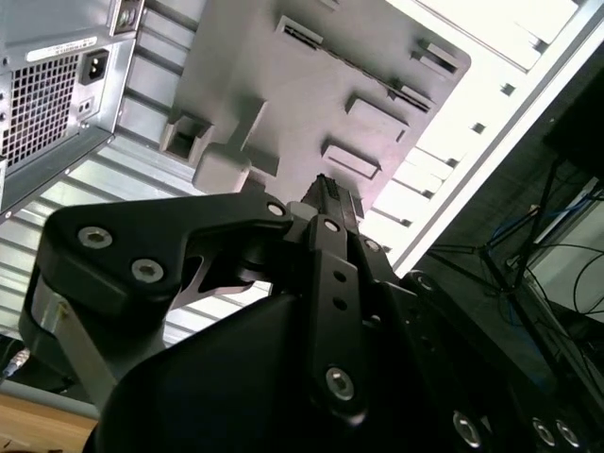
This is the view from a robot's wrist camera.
From the camera's viewpoint, the closer of point [454, 46] and point [510, 297] is point [454, 46].
Of point [79, 138] and point [509, 252], the camera is closer to point [79, 138].
Of point [451, 243] and point [324, 269], the camera is farther from point [451, 243].
The depth at point [367, 31] is 30.4 cm.
The real-world distance between point [510, 297] and point [509, 252] is approximately 34.2 cm.
